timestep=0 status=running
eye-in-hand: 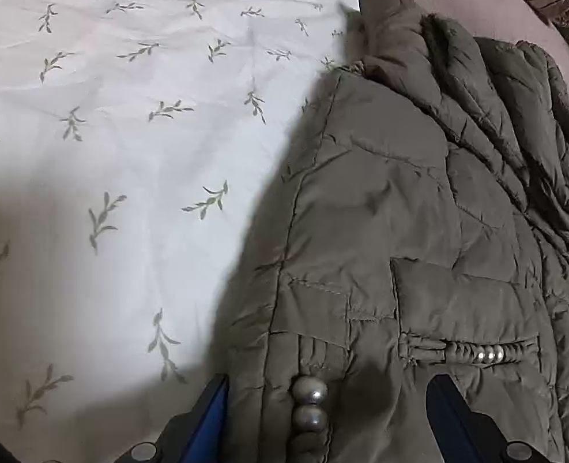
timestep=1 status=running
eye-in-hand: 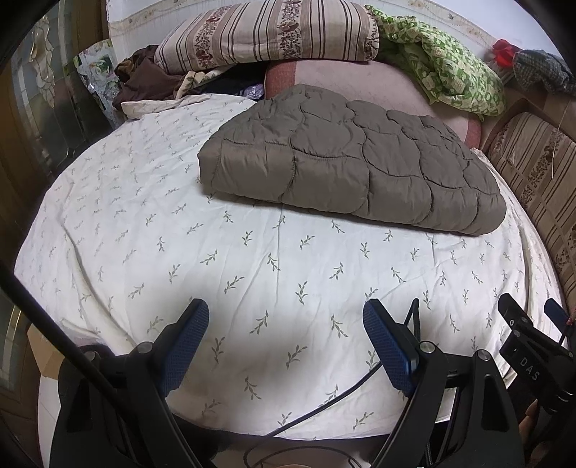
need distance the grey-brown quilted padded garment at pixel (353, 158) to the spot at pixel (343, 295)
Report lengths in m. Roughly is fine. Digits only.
0.17
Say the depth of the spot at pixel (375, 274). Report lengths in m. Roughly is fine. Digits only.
0.26
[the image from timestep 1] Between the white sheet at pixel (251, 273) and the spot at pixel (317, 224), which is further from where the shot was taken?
spot at pixel (317, 224)
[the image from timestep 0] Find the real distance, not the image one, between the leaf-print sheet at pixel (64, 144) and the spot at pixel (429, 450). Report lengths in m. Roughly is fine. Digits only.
0.20
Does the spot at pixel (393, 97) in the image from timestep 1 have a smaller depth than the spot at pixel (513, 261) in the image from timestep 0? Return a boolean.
false
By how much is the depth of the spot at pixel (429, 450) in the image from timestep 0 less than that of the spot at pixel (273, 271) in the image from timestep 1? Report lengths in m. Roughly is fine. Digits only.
0.14
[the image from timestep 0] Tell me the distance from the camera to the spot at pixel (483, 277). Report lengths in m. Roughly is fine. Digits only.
0.19
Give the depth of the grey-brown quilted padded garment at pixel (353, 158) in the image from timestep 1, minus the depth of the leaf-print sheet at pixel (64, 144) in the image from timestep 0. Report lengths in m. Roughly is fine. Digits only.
0.13
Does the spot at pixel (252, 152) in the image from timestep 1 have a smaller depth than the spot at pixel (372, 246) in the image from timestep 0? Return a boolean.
false
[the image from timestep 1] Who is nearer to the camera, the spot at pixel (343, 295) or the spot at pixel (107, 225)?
spot at pixel (343, 295)
